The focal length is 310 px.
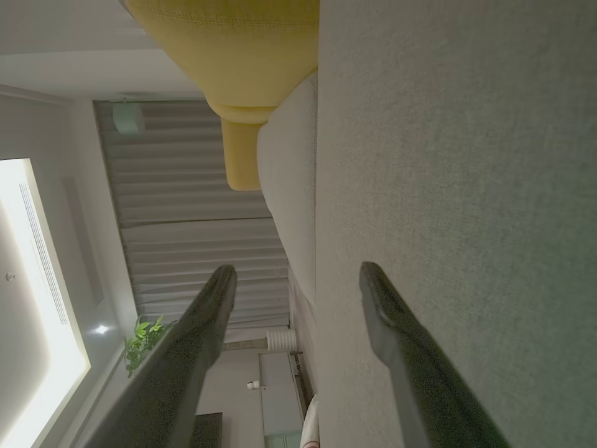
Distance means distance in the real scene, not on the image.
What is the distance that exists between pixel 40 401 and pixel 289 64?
12.191 ft

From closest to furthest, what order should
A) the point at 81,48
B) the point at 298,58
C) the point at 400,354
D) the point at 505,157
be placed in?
the point at 400,354 → the point at 505,157 → the point at 298,58 → the point at 81,48

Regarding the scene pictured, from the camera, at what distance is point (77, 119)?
3.35 metres

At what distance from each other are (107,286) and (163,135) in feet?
6.75

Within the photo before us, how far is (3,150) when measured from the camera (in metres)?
2.45

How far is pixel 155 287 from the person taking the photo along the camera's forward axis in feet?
13.33

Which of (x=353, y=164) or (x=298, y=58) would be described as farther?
(x=298, y=58)

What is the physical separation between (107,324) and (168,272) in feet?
3.34

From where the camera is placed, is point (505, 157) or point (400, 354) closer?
point (400, 354)

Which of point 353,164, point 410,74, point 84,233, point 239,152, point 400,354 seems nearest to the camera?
point 400,354

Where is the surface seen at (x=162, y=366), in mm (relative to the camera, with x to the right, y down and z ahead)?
(-31, 32, 66)

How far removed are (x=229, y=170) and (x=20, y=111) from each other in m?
1.88

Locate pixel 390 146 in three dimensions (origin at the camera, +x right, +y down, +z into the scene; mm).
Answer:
(58, -49, 199)

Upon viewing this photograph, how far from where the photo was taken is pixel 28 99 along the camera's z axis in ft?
9.04

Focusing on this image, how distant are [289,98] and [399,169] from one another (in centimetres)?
72.4

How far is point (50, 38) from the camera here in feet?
5.22

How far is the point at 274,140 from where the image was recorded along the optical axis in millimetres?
1103

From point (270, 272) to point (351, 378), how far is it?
4.07m

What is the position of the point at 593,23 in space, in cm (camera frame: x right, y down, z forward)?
(8.6, -5.9, 9.0)

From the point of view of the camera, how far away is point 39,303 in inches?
108.60

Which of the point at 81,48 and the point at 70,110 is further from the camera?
the point at 70,110

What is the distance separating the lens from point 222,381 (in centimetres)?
337.1

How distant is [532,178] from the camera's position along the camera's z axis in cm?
11.1
